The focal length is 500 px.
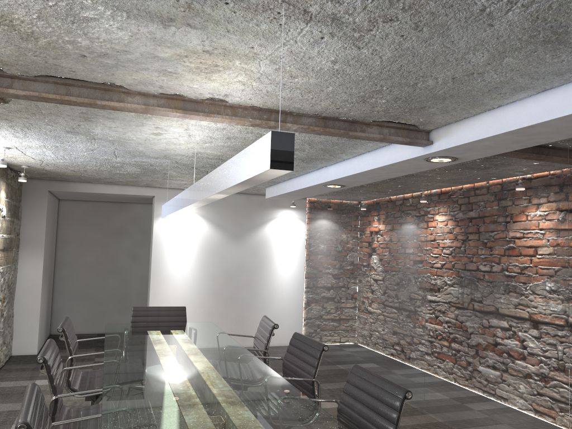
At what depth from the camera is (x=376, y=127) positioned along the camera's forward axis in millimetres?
2927

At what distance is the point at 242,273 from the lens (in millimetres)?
6947

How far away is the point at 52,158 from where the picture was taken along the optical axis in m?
4.58

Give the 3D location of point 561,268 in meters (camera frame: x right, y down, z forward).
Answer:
(1.75, 0.34, 3.15)

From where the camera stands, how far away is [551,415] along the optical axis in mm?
3163

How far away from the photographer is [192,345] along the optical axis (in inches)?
135

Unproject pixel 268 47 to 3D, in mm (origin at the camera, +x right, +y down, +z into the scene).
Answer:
(-64, -627, 1856)

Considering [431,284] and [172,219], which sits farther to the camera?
[172,219]

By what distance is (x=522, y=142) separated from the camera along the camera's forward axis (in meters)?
2.67

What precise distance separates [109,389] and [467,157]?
243 centimetres

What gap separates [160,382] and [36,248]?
14.4 ft

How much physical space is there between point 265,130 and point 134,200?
4.78m

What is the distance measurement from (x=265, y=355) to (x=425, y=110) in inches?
82.2

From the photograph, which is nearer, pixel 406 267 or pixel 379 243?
pixel 406 267

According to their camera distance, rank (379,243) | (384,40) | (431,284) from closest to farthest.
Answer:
(384,40), (431,284), (379,243)

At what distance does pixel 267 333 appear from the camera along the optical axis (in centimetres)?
374

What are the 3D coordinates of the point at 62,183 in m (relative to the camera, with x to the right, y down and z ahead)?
(-2.81, -0.39, 6.23)

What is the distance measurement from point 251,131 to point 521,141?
160 centimetres

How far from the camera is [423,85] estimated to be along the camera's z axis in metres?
2.22

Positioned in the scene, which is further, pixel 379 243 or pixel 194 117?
pixel 379 243

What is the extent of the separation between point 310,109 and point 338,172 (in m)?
1.62

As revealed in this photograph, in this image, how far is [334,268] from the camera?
6.29 m

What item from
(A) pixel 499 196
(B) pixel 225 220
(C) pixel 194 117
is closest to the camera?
(C) pixel 194 117
